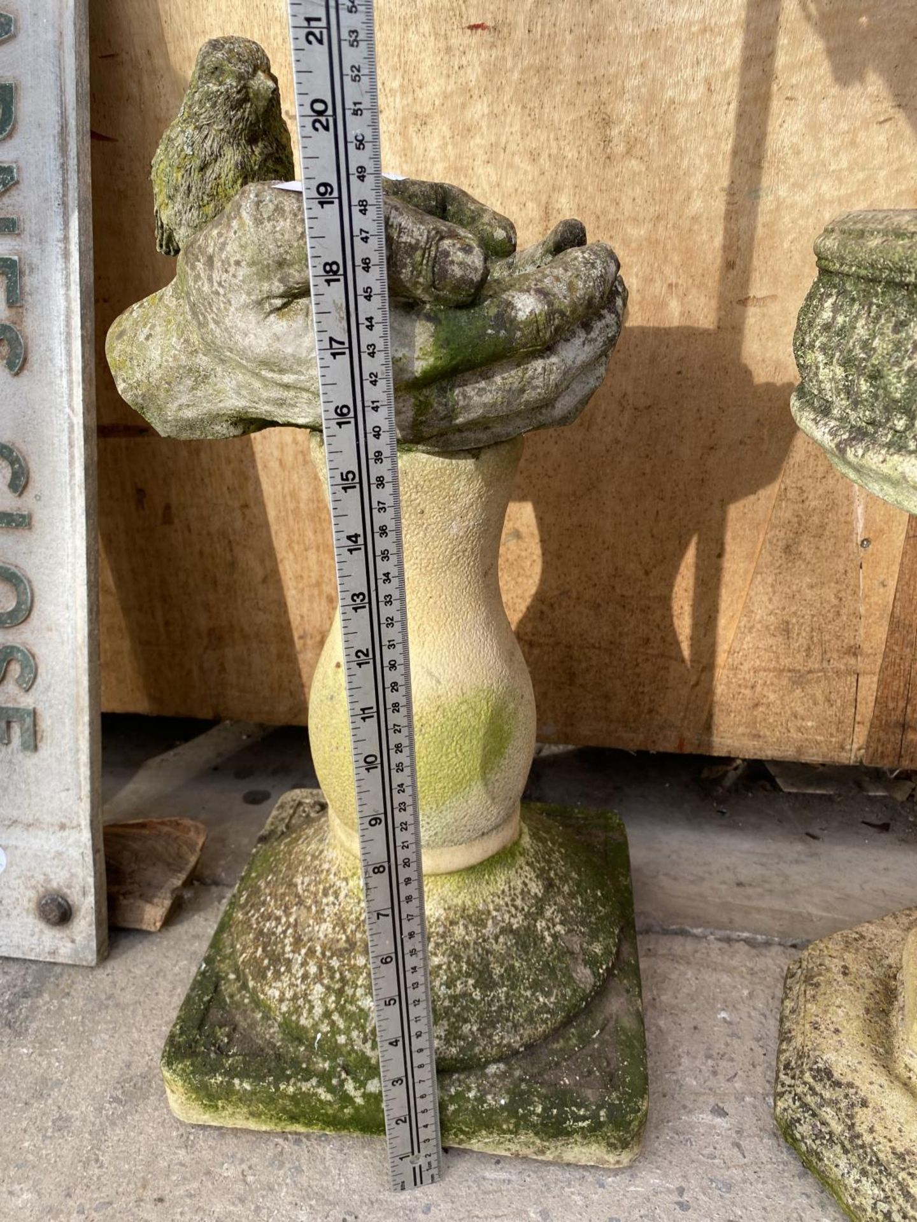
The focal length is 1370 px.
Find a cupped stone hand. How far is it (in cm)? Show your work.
Pixel: (440, 323)
Edges: (110, 334), (620, 312)
Size in pixels = √((620 - 110)² + (334 - 312)²) = 510 px
Actual size ≈ 19.3 cm
Distance from the camera = focal length × actual size / size in pixels = 1370 × 19.3 / 510 = 51.8 cm
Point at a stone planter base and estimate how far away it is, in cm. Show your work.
Pixel: (478, 1099)
Edges: (170, 1037), (643, 1033)
Size in pixels = √((643 - 170)² + (1037 - 1033)²) = 473 px
Actual size ≈ 21.0 cm
Distance from the camera = focal length × actual size / size in pixels = 1370 × 21.0 / 473 = 60.8 cm
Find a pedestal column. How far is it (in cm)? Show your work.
Pixel: (445, 665)
Edges: (438, 870), (456, 452)
Size in pixels = √((456 - 438)² + (870 - 452)²) = 418 px
Actual size ≈ 18.6 cm
Distance from the camera = focal length × actual size / size in pixels = 1370 × 18.6 / 418 = 61.0 cm
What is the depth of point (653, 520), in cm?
78.0
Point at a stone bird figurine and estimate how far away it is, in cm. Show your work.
Pixel: (218, 140)
Edges: (169, 253), (260, 48)
Size in pixels = √((260 - 169)² + (253 - 48)²) = 224 px
Actual size ≈ 8.8 cm
Distance from the camera = focal length × actual size / size in pixels = 1370 × 8.8 / 224 = 53.8 cm
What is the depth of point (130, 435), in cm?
80.2
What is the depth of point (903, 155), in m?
0.679
